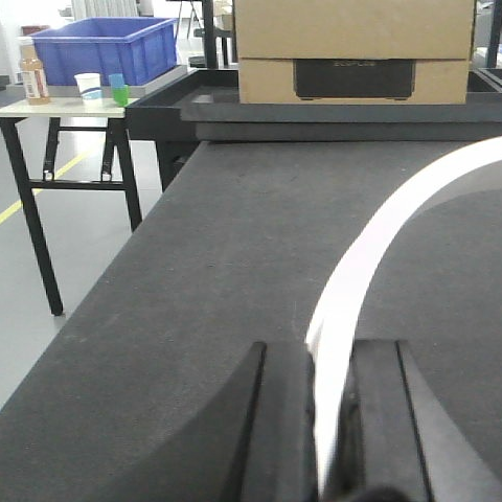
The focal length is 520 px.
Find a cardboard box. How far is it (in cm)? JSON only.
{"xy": [354, 47], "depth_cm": 101.5}
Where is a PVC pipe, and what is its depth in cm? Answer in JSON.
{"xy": [438, 184], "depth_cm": 13.7}
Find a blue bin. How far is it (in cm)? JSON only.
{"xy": [104, 47], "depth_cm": 157.5}
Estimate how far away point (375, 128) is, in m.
1.057
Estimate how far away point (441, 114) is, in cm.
103.8
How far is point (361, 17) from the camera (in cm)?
99.5
